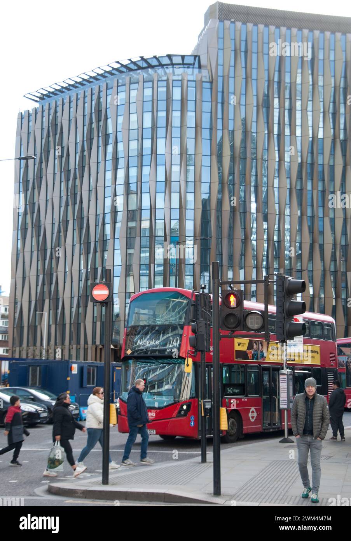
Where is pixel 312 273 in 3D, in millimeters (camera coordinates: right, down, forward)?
(13308, 283, 64438)

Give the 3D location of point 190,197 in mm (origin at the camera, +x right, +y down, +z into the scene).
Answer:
(1439, -6955, 63062)

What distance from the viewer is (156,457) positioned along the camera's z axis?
638 inches

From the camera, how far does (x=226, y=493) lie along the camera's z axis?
33.1 ft

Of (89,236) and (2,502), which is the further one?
(89,236)

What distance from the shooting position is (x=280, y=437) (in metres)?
22.6

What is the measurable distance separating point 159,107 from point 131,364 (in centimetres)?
4922

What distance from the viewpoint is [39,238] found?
70.5 meters

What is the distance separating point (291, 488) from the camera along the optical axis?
10680 mm

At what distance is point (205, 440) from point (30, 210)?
6045 cm

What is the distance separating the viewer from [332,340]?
25250 mm

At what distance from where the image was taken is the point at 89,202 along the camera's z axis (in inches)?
2611

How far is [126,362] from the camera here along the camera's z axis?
18.7 m

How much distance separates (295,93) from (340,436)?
51.4 m

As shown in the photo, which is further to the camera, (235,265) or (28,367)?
(235,265)

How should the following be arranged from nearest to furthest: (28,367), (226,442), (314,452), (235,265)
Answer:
(314,452), (226,442), (28,367), (235,265)

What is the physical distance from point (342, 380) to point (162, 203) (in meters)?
32.9

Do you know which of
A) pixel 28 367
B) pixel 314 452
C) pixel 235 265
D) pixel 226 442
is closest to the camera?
pixel 314 452

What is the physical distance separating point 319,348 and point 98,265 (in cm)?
4298

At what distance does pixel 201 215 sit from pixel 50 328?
778 inches

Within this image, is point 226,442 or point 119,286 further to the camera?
point 119,286

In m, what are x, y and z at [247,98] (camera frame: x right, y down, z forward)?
(7.06, -16.80, 64.88)

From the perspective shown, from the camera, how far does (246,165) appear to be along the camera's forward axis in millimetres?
64375
